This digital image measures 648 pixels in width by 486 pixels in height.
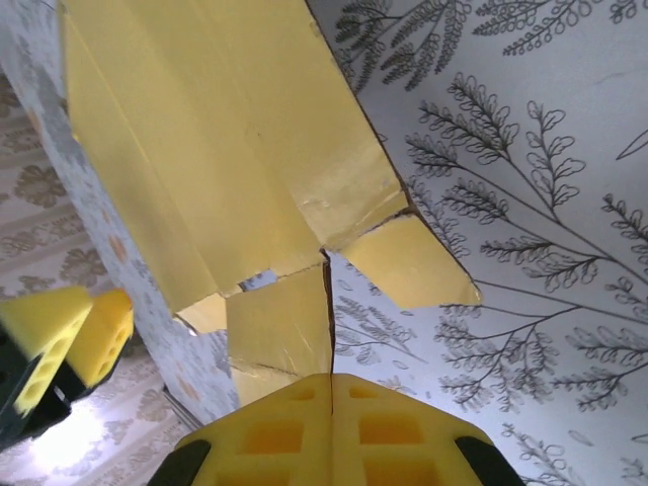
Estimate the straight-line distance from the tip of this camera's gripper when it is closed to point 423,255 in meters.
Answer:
0.050

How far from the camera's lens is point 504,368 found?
0.115m

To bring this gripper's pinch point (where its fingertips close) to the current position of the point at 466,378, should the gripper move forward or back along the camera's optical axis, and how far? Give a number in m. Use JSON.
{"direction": "forward", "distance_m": 0.035}

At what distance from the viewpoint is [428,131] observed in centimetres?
10.0

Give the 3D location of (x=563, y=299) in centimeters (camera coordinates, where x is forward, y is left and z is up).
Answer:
(9.3, -5.6, -1.3)

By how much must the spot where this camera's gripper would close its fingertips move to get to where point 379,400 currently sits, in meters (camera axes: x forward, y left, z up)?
(-0.018, -0.009, 0.006)

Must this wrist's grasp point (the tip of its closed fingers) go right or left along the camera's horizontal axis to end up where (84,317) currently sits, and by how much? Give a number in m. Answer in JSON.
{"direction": "left", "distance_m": 0.132}

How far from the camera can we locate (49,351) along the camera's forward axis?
19.6 centimetres

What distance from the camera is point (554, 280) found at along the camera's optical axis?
93 mm

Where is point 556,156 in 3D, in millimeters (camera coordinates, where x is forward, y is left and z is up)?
(81, -48, 18)

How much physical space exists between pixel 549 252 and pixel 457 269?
2.5cm

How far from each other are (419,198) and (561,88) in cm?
4.5

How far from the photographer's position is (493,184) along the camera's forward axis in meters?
0.094

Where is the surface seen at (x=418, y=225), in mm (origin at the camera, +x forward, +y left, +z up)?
(113, -26, 5)

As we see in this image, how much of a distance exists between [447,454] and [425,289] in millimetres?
70

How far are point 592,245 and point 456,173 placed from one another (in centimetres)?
3.4

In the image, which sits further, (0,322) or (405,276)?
(0,322)

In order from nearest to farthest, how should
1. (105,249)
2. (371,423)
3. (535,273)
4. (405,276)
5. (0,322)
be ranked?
(371,423), (535,273), (405,276), (0,322), (105,249)

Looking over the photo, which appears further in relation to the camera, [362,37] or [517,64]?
[362,37]

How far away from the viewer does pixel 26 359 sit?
7.35 inches

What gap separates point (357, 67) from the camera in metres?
0.108

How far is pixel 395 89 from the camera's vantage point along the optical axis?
0.335 feet

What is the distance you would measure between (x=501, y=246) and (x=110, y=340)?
0.822ft

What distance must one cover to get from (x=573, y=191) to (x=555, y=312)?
0.103 feet

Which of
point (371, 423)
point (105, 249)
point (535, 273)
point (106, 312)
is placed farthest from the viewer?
point (105, 249)

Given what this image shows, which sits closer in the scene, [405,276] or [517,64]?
[517,64]

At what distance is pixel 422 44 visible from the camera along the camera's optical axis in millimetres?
92
